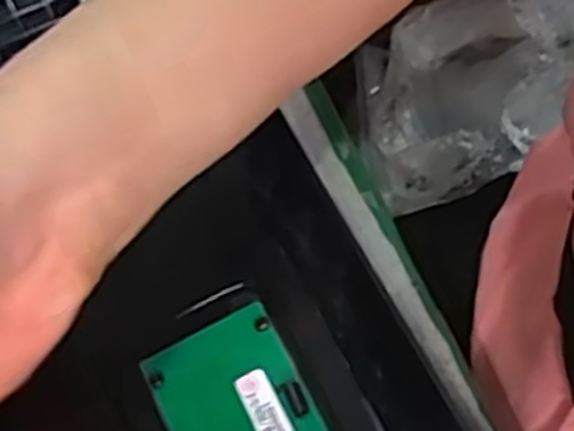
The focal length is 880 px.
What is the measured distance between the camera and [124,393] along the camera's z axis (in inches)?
12.22

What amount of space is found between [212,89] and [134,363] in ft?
0.372

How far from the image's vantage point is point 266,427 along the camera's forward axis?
295mm

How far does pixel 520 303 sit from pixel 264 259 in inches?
6.13

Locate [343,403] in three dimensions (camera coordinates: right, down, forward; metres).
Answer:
(0.019, 0.064, 0.298)

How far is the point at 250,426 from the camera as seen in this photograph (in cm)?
29.7

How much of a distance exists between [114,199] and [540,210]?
11.25 inches

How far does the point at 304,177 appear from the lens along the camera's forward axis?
0.350m

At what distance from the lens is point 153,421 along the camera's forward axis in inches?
12.17

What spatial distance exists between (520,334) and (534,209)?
0.072 metres

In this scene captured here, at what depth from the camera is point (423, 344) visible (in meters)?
0.312

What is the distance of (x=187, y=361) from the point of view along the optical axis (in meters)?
0.309

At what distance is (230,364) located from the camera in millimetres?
305

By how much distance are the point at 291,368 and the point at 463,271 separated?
0.204m

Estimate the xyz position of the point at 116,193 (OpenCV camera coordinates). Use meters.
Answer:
(-0.040, -0.005, 0.220)

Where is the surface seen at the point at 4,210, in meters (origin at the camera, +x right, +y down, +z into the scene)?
(-0.057, -0.001, 0.192)

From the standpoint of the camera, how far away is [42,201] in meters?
0.203

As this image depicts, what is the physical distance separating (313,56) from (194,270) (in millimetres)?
92
